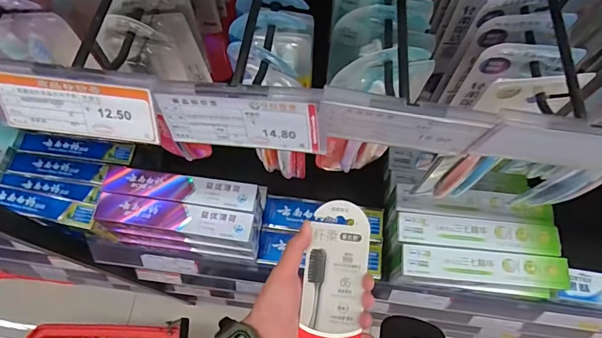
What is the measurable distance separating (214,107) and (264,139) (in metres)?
0.035

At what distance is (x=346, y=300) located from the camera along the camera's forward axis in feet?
1.366

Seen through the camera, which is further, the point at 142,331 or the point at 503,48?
the point at 142,331

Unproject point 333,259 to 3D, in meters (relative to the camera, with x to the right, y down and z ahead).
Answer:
(0.033, 0.092, 0.421)

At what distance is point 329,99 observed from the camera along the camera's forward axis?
22.4 centimetres

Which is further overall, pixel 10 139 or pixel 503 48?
pixel 10 139

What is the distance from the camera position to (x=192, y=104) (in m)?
0.242

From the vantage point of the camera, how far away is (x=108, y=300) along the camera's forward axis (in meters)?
1.820

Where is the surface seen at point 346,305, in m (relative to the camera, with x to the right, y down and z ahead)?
(0.045, 0.137, 0.416)

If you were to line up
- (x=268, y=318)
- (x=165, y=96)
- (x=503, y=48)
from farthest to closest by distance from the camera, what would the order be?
1. (x=268, y=318)
2. (x=503, y=48)
3. (x=165, y=96)

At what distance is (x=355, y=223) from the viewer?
1.386 ft

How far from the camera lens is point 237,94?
23.1 centimetres

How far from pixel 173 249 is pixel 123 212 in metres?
0.115

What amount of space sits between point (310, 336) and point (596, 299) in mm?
458

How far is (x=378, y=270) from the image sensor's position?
0.629 metres

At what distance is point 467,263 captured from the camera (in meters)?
0.571

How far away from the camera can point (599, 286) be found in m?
0.604

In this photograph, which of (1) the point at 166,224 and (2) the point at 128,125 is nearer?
(2) the point at 128,125

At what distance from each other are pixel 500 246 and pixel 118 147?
0.589m

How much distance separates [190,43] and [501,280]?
1.640ft

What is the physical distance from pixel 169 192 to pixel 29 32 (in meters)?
0.284

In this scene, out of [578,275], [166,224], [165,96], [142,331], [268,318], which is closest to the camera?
[165,96]

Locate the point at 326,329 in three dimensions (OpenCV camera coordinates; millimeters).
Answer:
(26, 160, 415)
